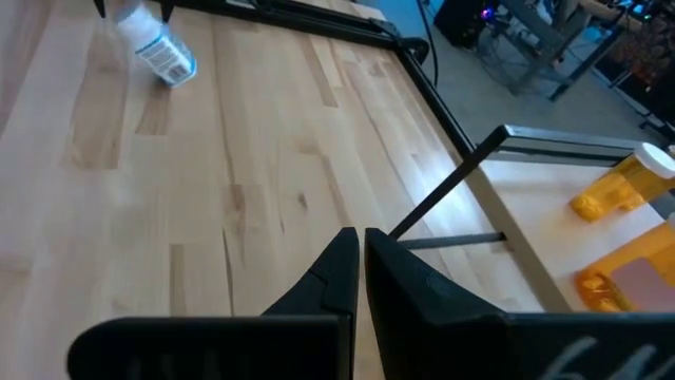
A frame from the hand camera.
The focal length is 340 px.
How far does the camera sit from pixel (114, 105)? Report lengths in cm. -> roughly 35.5 cm
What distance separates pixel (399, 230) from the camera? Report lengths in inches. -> roughly 13.1 in
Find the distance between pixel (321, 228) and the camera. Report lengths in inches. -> roughly 13.8 in
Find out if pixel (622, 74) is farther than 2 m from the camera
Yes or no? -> yes
